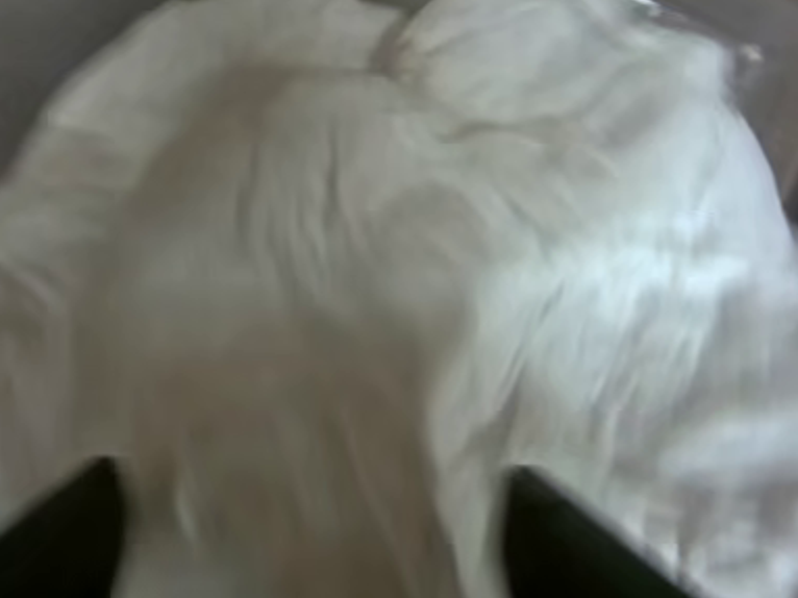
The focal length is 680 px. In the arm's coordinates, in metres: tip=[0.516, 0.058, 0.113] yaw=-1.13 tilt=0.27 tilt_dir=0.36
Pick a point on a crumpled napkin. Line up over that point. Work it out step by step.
Crumpled napkin: pixel (357, 273)
Spot straight below the gripper: (306, 297)
Offset right in the image ≈ 0.008 m
Offset up in the image ≈ 0.024 m
Image right, in the arm's axes = (cos(yaw), sin(yaw)) = (cos(-1.13), sin(-1.13)) = (0.427, -0.904)
Image up, in the arm's axes = (-sin(yaw), cos(yaw)) = (0.904, 0.427)
Move = offset right × image right + offset up × image up = 0.008 × (0.427, -0.904) + 0.024 × (0.904, 0.427) = (0.025, 0.003) m
Goal = tip + move = (0.516, 0.058) + (0.025, 0.003) = (0.541, 0.061) m
Distance to move = √(0.025² + 0.003²) = 0.025 m
Lined up before the move (within 0.02 m)? 0.025 ≥ 0.02, so no
